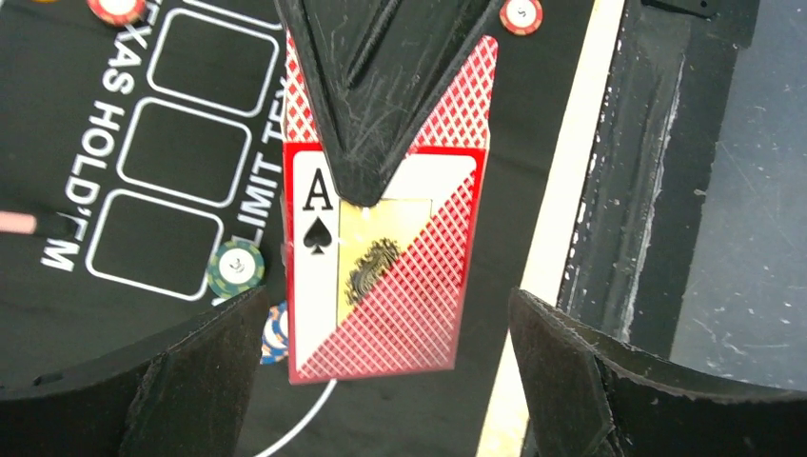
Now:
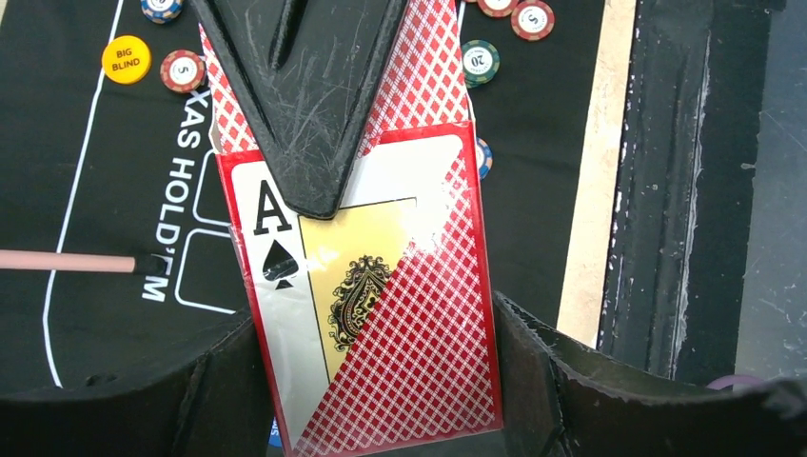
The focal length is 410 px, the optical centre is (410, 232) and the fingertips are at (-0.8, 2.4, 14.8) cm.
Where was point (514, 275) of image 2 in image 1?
[473, 275]
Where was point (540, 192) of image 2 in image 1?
[508, 194]
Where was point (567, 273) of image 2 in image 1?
[524, 278]
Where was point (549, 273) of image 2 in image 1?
[507, 276]
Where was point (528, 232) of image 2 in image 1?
[492, 233]
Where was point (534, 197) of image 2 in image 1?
[501, 198]
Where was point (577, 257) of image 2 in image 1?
[535, 263]
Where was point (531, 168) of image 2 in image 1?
[502, 168]
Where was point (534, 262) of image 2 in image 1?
[493, 263]
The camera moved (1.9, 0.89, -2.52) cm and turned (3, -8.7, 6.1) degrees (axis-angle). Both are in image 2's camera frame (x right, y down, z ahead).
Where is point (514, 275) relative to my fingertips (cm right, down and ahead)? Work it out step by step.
Same point in image 1: (473, 275)
Lens distortion: small
Corrected for the turn = (473, 275) rotated by (-3, 8.7, -6.1) degrees = (545, 288)
Disparity in x = 545 - 514 = 31 px
Pixels from centre = 545 - 410 = 135 px
Depth = (focal length * move right - pixels from centre * move ahead) / disparity = (410 * 1.9 - 135 * (-2.52)) / 31 = (779 - (-340.2)) / 31 = 1119.2 / 31 = 36.1 cm
Right of the camera = (x - centre x) * depth / focal length = (514 - 410) * 36.1 / 410 = 9.2 cm
Down from the camera = (y - centre y) * depth / focal length = (275 - 232) * 36.1 / 410 = 3.8 cm
Offset = (right, down, depth) - fingertips = (9.2, 3.8, 36.1) - (-0.8, 2.4, 14.8) = (10.0, 1.4, 21.3) cm
Is that point where the fingertips would close? no
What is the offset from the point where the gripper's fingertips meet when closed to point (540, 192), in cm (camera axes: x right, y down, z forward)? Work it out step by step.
Same point in image 1: (508, 194)
Lens distortion: small
Corrected for the turn = (508, 194) rotated by (-3, 8.7, -6.1) degrees = (572, 200)
Disparity in x = 572 - 540 = 32 px
Pixels from centre = 572 - 410 = 162 px
Depth = (focal length * move right - pixels from centre * move ahead) / disparity = (410 * 1.9 - 162 * (-2.52)) / 32 = (779 - (-408.24)) / 32 = 1187.24 / 32 = 37.1 cm
Right of the camera = (x - centre x) * depth / focal length = (540 - 410) * 37.1 / 410 = 11.8 cm
Down from the camera = (y - centre y) * depth / focal length = (192 - 232) * 37.1 / 410 = -3.6 cm
Offset = (right, down, depth) - fingertips = (11.8, -3.6, 37.1) - (-0.8, 2.4, 14.8) = (12.6, -6.0, 22.3) cm
Is that point where the fingertips would close? no
